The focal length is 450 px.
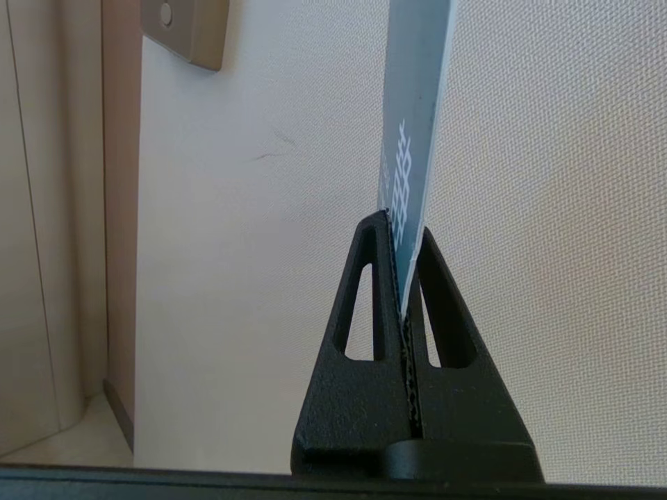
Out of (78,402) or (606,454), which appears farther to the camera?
(78,402)

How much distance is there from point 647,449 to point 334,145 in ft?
0.636

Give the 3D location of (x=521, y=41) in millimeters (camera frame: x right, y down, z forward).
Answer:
(72, -80, 168)

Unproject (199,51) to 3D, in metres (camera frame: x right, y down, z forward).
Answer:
(-0.084, -0.126, 0.286)

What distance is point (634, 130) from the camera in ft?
0.484

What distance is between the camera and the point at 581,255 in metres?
0.167

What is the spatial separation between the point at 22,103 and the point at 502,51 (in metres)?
0.637

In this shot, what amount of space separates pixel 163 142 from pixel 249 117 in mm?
121

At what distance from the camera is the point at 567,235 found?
17.0 centimetres

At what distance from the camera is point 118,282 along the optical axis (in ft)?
2.554

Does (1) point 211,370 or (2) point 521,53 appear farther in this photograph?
(1) point 211,370

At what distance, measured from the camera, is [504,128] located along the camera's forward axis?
17.9 centimetres

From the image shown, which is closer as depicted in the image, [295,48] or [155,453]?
[295,48]

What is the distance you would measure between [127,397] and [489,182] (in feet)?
2.845

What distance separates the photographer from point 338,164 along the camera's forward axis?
245 millimetres

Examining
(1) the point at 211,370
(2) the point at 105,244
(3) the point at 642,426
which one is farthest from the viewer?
(2) the point at 105,244

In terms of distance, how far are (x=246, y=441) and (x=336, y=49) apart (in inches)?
12.86

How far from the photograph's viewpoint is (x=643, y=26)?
0.140 meters

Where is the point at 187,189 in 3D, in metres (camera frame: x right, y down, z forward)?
(-0.118, -0.049, 0.366)

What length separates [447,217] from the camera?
20.5cm

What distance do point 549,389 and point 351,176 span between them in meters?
0.139

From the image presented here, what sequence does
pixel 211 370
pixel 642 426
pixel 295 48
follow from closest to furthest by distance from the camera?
1. pixel 642 426
2. pixel 295 48
3. pixel 211 370

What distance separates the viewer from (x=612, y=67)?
148 millimetres
